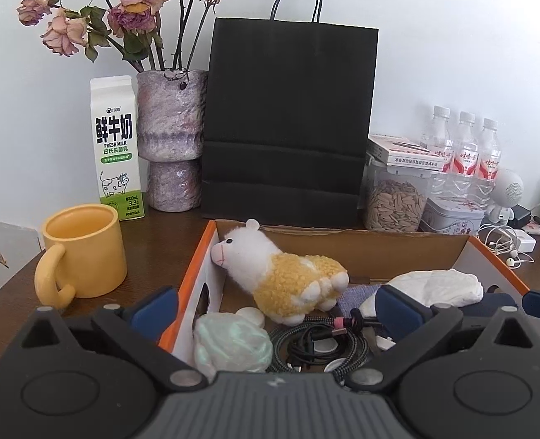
Measured in 3D, the distance from the brown table @ (163, 233) to the crumpled pale green bag @ (234, 343) is 0.293 m.
In this image, the black paper bag @ (287, 121) is behind the crumpled pale green bag @ (234, 343) by roughly 0.251 m.
In this photo, of the point at (263, 267) and the cardboard box @ (424, 244), the more distant one is the cardboard box @ (424, 244).
Between the point at (263, 267) and the milk carton @ (116, 146), the distance is 0.313 m.
